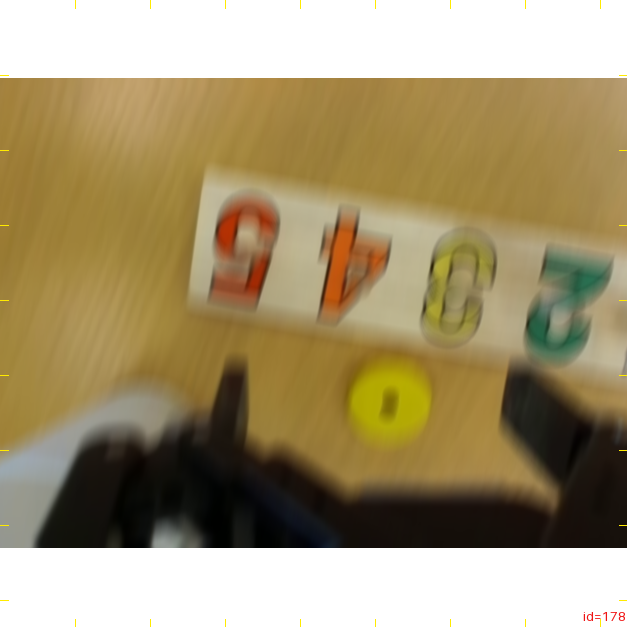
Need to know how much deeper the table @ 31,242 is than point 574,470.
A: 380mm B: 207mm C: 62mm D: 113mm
D
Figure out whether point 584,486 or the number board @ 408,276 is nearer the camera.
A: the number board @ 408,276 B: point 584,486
B
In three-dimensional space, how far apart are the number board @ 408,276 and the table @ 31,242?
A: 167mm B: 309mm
A
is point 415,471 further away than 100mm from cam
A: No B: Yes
B
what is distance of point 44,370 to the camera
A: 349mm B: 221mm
B
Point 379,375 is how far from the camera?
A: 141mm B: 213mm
B
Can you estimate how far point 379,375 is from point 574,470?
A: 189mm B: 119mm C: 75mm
B
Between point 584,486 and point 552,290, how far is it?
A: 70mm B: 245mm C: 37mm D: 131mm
D
